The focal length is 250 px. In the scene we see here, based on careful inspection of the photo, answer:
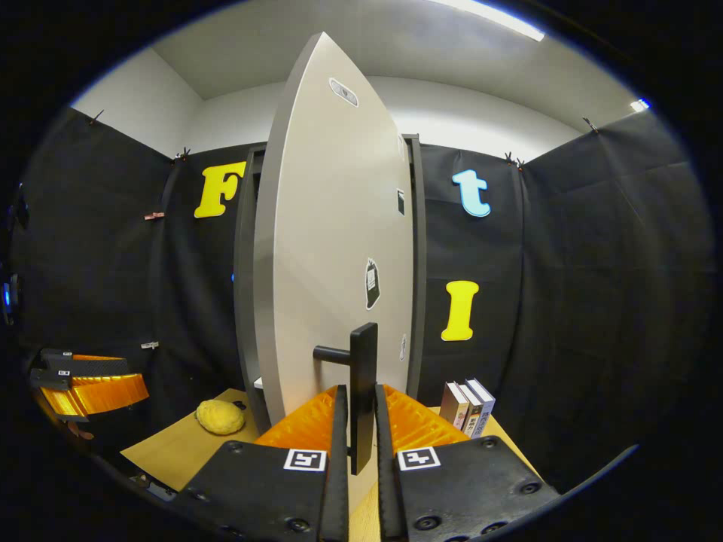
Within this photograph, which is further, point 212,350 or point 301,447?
point 212,350

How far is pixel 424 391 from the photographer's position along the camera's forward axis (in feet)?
3.344

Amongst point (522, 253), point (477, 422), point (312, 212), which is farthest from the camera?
point (522, 253)

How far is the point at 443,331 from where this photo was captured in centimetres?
101.8

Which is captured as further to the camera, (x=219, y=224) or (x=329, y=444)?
(x=219, y=224)

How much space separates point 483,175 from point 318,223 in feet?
4.001

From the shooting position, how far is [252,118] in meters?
1.041

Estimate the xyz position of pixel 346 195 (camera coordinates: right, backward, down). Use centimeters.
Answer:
(-1.1, -17.5, -6.5)

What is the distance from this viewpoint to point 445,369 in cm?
102.1

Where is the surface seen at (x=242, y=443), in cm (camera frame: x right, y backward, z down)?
(-4.3, -5.9, 7.1)

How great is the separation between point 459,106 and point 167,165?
1813mm

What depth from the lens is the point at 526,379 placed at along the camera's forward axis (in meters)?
0.878

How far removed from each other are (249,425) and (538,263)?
1410 mm

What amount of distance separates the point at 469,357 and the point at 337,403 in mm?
1135

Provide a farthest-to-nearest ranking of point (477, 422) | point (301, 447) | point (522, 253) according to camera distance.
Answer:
1. point (522, 253)
2. point (477, 422)
3. point (301, 447)

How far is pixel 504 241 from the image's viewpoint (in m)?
1.027

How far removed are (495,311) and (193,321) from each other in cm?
142.7

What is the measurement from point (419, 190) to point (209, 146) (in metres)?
1.313

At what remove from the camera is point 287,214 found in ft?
0.391

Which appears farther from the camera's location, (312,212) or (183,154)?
(183,154)

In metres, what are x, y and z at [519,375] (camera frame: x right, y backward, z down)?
(0.798, -0.929, 0.589)

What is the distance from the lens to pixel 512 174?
1.047 metres

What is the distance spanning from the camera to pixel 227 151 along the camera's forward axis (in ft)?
3.161
